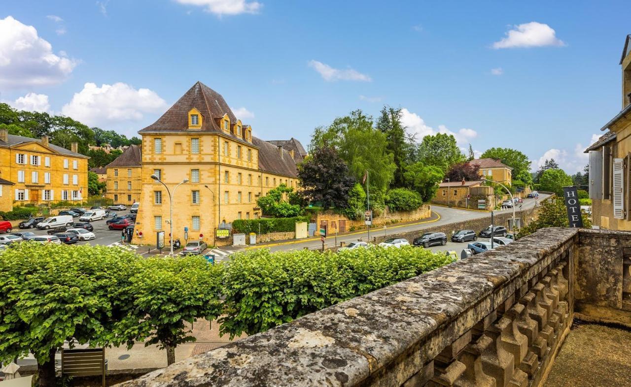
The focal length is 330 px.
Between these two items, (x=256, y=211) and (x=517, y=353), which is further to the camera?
(x=256, y=211)

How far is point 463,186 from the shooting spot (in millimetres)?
63938

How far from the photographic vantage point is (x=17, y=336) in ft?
27.3

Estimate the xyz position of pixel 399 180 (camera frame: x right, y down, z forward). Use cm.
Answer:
(1363, -213, 5306)

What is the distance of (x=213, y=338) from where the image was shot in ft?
46.8

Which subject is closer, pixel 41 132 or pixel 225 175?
pixel 225 175

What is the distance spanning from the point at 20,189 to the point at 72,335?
55.1 metres

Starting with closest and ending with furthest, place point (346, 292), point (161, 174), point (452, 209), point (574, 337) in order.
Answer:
point (574, 337) → point (346, 292) → point (161, 174) → point (452, 209)

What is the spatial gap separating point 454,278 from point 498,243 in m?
28.3

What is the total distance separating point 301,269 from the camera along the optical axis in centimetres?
880

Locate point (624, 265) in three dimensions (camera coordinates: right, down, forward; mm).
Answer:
(4540, 1060, 4773)

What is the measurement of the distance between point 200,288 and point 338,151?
117 feet

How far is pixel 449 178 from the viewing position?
71.7 metres

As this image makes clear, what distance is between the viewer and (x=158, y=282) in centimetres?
883

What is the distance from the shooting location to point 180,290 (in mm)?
8859

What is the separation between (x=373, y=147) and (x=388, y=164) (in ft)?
11.9

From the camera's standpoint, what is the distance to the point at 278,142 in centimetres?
7300

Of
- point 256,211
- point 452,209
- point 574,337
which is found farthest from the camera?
point 452,209

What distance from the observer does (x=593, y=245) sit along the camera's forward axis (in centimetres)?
500

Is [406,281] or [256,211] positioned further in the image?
[256,211]

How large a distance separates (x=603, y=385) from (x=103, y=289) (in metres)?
10.4

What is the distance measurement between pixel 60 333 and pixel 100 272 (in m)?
1.68

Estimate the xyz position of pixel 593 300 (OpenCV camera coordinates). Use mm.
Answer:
(4254, 1642, 4980)
